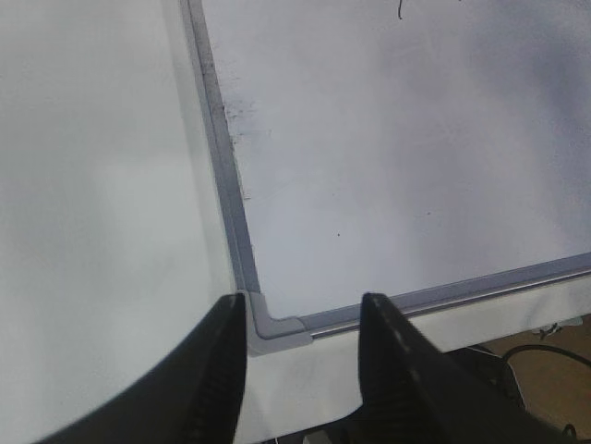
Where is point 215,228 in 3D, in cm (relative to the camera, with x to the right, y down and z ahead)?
(-6.0, 1.7, 34.3)

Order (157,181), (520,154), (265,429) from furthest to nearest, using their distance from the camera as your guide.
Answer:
(520,154), (157,181), (265,429)

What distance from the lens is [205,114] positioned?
360 mm

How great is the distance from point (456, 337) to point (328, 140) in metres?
0.180

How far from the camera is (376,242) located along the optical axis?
1.145ft

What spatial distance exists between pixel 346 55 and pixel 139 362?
0.940 ft

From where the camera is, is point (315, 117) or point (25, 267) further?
point (315, 117)

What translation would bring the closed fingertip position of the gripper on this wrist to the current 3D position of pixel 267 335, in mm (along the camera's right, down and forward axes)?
(-23, 55, 201)

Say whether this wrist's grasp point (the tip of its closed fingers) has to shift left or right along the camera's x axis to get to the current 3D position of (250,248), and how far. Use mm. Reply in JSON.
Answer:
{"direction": "left", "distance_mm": 36}

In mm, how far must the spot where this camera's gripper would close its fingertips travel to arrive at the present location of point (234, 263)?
220

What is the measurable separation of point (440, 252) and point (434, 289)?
2.9 cm

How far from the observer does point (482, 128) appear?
38.3cm

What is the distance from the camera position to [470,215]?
14.31 inches

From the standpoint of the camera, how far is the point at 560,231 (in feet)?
1.210

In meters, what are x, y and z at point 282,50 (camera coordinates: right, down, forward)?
(-0.011, -0.130, 0.379)

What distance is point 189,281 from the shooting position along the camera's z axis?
0.331m

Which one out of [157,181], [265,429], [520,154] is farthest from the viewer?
[520,154]

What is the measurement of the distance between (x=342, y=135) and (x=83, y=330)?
0.238 meters

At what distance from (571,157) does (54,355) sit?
1.401 feet

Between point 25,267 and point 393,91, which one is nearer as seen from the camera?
point 25,267

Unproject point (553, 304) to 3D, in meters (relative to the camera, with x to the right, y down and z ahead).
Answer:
(0.202, 0.077, 0.359)

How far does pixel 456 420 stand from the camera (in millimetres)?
66

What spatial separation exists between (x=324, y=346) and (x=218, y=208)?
0.129 m

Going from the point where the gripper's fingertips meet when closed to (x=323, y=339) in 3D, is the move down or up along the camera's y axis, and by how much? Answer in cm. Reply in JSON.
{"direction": "down", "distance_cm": 6.2}

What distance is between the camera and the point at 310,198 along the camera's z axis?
0.352m

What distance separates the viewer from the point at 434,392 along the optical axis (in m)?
0.074
